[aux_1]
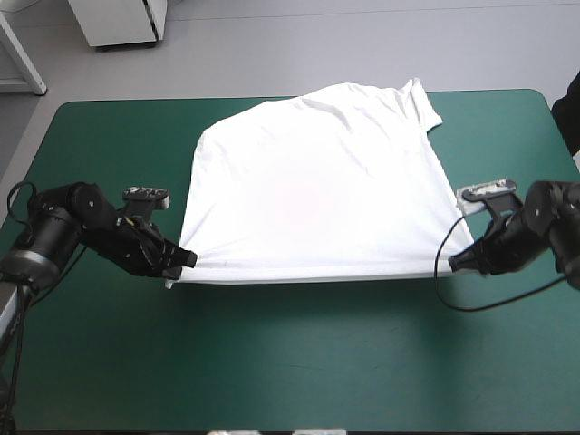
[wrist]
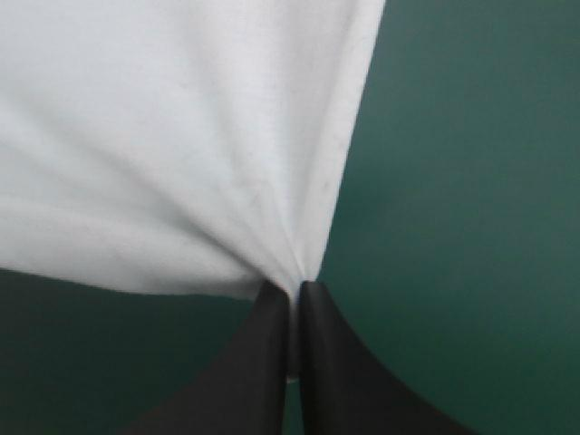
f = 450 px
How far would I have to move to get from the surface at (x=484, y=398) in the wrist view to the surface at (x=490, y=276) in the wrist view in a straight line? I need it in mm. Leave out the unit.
63
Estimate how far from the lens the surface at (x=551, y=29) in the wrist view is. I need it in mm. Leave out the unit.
204
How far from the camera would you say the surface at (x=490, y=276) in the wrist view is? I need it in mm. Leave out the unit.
219
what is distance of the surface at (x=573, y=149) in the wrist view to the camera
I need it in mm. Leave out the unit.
211
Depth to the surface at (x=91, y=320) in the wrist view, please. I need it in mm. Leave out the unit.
224
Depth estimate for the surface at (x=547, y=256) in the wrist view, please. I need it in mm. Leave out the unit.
217
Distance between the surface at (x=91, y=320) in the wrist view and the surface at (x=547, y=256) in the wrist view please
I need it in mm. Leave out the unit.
224
